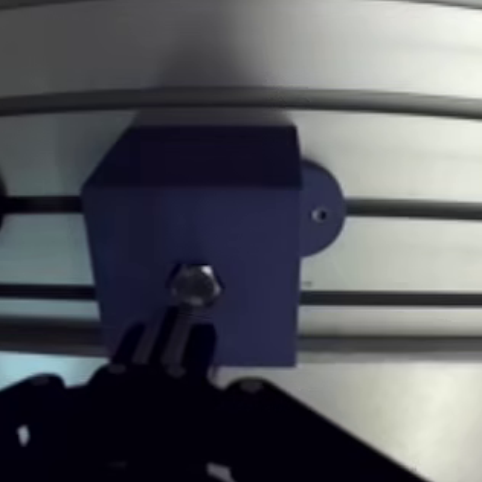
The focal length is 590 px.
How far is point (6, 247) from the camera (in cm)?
27.6
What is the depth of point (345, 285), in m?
0.287
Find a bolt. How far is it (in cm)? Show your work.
Position in the image: (196, 285)
Edges: (170, 285), (221, 285)
Span in the image = 221 - 170 = 51 px
Physical span ≈ 1.8 cm
Distance from the camera = focal length · physical span / span in the image = 590 · 1.8 / 51 = 20.8 cm
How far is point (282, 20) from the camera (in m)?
0.223
